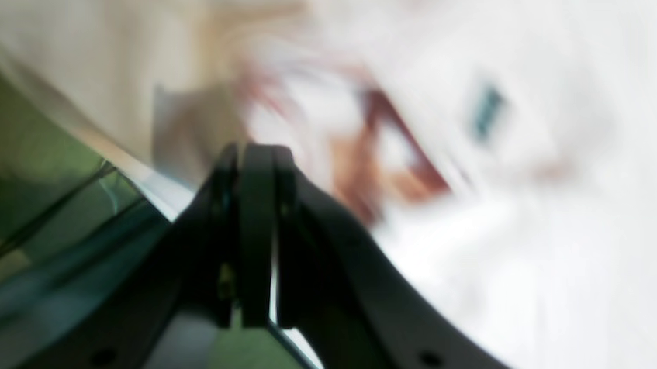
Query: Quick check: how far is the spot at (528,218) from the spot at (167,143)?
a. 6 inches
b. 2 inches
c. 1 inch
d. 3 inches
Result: a. 6 inches
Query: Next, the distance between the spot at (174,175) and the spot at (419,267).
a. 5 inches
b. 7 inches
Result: a. 5 inches
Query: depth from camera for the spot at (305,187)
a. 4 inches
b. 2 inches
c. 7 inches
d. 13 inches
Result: a. 4 inches
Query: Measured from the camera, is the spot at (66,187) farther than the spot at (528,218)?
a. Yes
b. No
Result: a. Yes
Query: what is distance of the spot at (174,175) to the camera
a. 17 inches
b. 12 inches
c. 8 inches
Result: c. 8 inches
